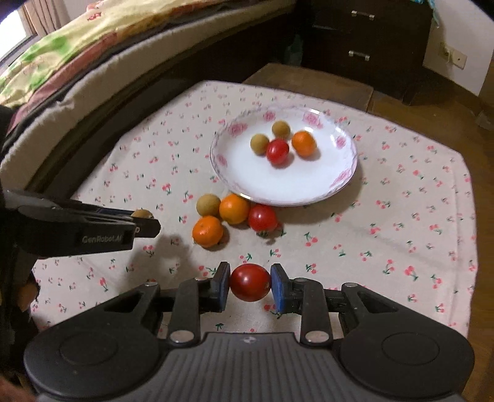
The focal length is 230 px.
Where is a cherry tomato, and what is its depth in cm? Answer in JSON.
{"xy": [249, 282], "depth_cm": 13.2}
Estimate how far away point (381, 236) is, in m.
0.235
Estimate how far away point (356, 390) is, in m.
0.036
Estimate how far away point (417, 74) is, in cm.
64.6
